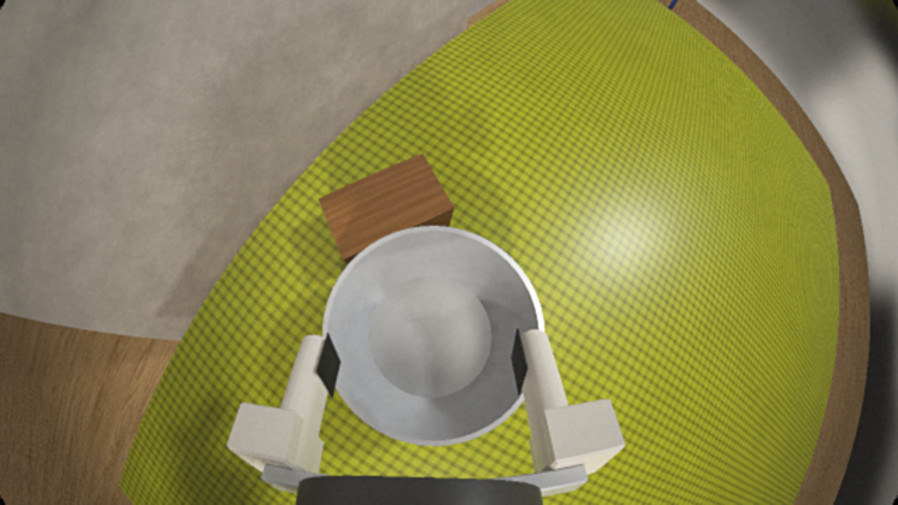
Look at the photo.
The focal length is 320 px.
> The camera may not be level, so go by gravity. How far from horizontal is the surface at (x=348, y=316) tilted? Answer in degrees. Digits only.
79
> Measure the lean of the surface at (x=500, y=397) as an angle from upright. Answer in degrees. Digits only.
6
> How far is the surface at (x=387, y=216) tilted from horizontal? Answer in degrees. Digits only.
0
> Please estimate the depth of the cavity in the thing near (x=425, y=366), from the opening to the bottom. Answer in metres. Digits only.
0.07
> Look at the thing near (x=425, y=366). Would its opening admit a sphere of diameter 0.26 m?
Nope.
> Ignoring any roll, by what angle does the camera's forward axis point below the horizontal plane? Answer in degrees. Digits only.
73
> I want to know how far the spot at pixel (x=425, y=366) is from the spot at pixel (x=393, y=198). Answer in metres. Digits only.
0.13
